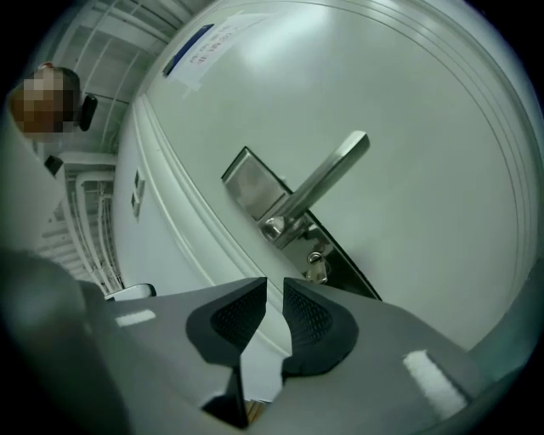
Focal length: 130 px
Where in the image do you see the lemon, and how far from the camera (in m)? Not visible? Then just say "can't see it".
can't see it

Let me check the distance from pixel <388, 232> to pixel <349, 241>. Answer in m. Roughly is fine. Just the number.
0.05

Locate the handle and estimate the distance from the camera (m). Not visible? Then just say "can't see it".
<330, 177>, 0.10 metres

please estimate depth for the small key
Answer in m. Roughly is fine. Just the number. Not visible? Then just say "can't see it".
0.15

Next: pixel <199, 211> or pixel <246, 107>, which is closer to the camera?
pixel <246, 107>

